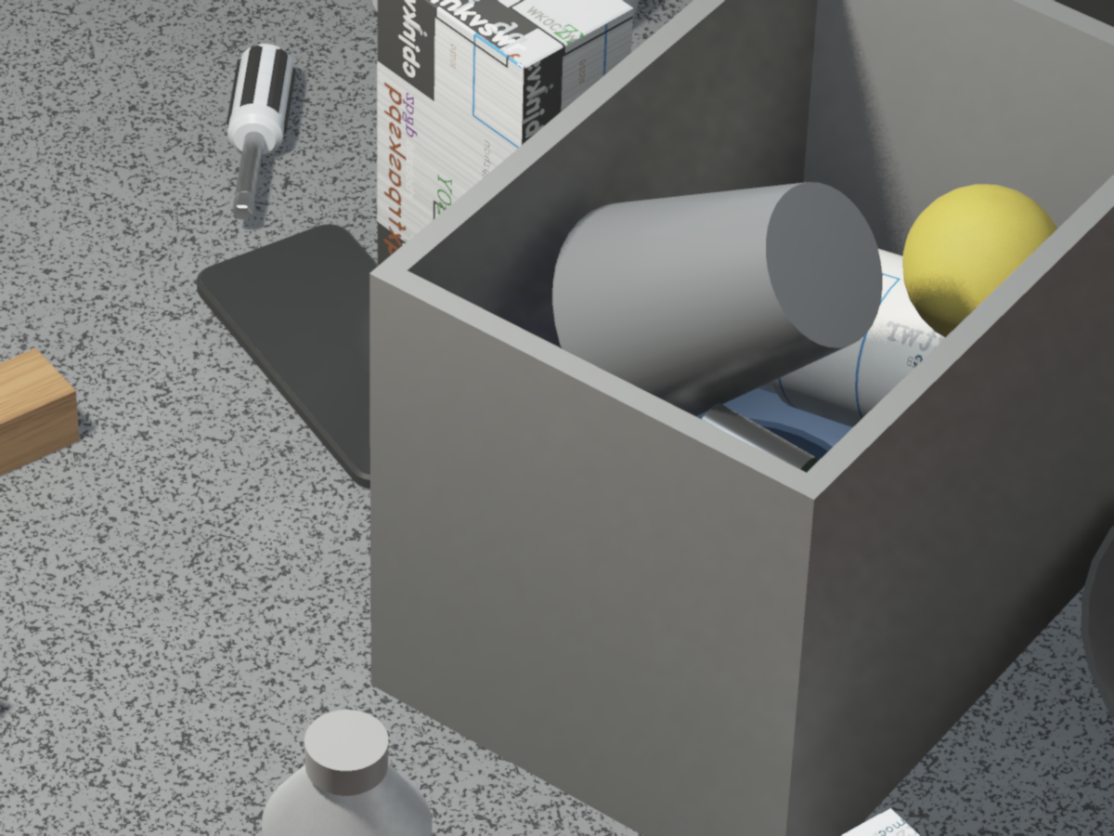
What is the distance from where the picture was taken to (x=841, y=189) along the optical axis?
203.1 cm

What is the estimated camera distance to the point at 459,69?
6.513 ft

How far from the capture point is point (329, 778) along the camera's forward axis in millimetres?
1697

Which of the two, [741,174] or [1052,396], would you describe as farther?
[741,174]

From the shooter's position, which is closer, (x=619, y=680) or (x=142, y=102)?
(x=619, y=680)

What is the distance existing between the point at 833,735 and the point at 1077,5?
22.14 inches

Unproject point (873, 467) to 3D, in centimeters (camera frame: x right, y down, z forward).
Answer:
(11.5, 1.8, 172.6)

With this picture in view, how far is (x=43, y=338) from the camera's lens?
81.69 inches

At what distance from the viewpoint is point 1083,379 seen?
6.137ft

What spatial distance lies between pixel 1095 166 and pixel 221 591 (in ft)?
1.307

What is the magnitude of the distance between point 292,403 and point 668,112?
0.238 m

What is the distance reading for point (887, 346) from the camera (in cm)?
192.7

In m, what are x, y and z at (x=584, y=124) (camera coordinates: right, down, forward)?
(0.011, -0.114, 1.848)

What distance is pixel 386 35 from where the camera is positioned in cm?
201.6

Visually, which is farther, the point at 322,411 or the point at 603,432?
the point at 322,411

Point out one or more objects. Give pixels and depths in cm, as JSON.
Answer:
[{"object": "cup", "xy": [717, 289], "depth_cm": 179.0}, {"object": "ball", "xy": [968, 250], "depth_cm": 186.0}]

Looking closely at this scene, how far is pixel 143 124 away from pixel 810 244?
0.489 m

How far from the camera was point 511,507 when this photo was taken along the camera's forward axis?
1.803 meters
